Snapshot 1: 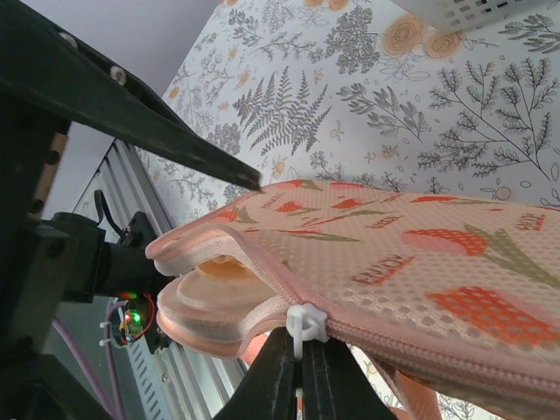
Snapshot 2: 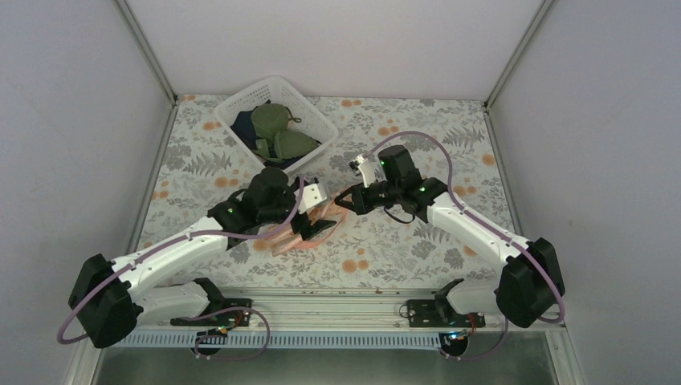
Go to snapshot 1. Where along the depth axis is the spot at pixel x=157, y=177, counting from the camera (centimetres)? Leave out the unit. 55.5
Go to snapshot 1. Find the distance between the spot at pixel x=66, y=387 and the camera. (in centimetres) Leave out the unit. 13.8
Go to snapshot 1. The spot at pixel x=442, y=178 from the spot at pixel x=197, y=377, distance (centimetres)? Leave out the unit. 30.1
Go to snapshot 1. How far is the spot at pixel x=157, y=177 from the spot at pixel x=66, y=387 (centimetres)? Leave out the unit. 44.3
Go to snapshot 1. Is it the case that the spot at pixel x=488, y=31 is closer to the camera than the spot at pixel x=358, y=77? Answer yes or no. yes
